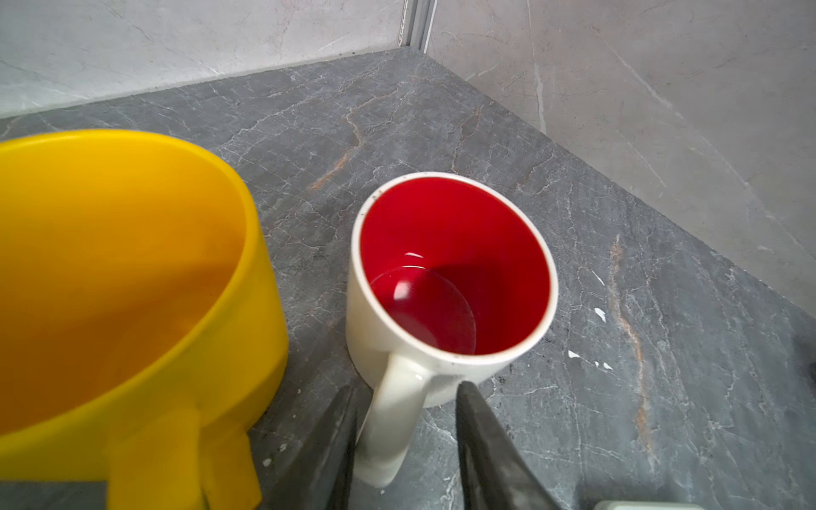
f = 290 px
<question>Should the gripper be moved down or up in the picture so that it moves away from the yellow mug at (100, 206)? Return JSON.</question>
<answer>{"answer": "down"}</answer>
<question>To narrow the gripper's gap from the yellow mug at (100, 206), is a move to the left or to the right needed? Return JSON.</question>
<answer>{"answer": "left"}</answer>
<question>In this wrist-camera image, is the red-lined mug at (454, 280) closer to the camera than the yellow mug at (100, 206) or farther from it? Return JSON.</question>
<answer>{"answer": "farther"}</answer>
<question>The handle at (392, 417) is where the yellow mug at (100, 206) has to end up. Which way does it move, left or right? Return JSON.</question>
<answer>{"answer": "right"}</answer>
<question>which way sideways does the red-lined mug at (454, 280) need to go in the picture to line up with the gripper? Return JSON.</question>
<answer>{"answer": "left"}</answer>
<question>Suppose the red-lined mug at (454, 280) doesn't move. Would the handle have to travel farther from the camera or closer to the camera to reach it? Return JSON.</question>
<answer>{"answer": "farther"}</answer>
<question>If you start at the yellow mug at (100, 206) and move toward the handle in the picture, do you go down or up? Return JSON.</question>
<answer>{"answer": "down"}</answer>
